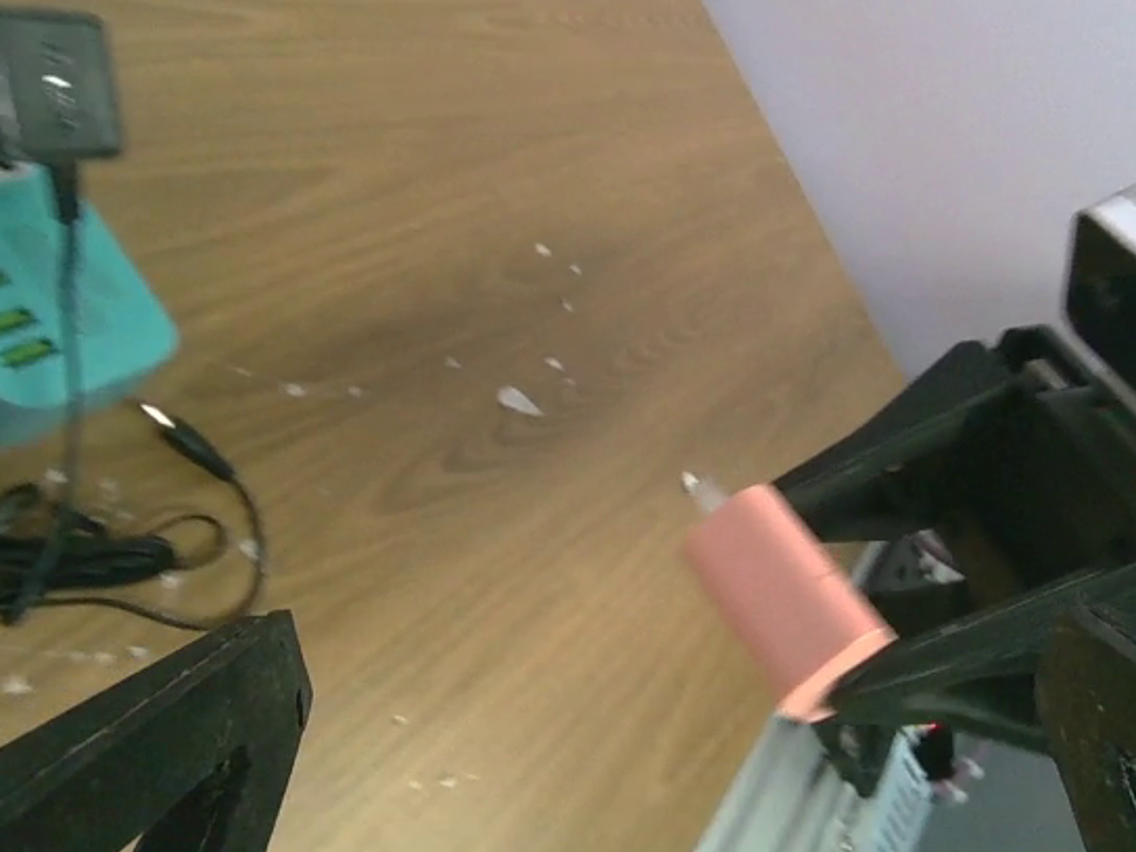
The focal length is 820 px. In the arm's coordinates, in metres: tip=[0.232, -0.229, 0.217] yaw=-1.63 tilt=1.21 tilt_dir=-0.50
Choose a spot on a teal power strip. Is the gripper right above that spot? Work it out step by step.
Teal power strip: at (128, 335)
Where the gripper would land: (84, 789)
Gap right in the picture ≈ -0.036 m (measured in the arm's xy plane; from this camera angle, the point appears right of the landing spot)
Gap up in the picture ≈ 0.111 m
Picture right, in the arm's axes = (cos(yaw), sin(yaw)) = (cos(-1.63), sin(-1.63)) = (-0.059, -0.998)
Picture up, in the arm's axes = (-sin(yaw), cos(yaw)) = (0.998, -0.059)
Move = gap right · picture right + gap up · picture up = -0.036 · (-0.059, -0.998) + 0.111 · (0.998, -0.059) = (0.113, 0.029) m
Target = tip + move = (0.232, -0.229) + (0.113, 0.029) = (0.345, -0.200) m
Distance to move = √(0.113² + 0.029²) = 0.117 m
Lined up (within 0.02 m)? 0.117 ≥ 0.02, so no
